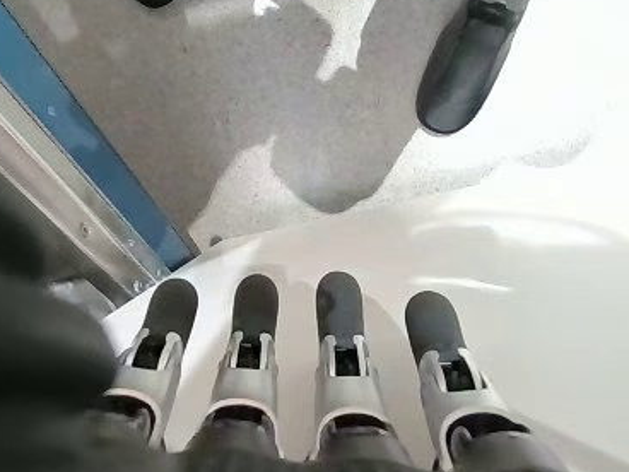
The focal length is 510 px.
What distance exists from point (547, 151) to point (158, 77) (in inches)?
17.03

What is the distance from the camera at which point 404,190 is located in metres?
0.598

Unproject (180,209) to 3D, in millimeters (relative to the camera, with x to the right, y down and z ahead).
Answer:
(-167, -34, 626)

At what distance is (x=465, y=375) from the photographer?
0.102 meters

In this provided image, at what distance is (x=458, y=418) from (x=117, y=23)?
59.7cm

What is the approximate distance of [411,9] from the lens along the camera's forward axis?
529 mm

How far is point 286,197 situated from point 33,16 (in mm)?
354

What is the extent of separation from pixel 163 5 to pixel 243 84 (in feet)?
0.375

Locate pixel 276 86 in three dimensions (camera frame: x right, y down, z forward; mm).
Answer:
(-42, -157, 561)

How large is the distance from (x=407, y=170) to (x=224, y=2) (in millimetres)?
263

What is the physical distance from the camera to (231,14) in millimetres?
548

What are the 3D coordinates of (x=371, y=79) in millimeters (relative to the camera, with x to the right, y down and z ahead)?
(56, -157, 551)

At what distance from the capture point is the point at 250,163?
592mm

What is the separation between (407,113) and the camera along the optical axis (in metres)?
0.560

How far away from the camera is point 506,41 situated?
51.3cm

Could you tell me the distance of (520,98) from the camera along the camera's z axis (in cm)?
58.6

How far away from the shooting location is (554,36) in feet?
1.875

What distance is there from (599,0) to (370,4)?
22.6 centimetres
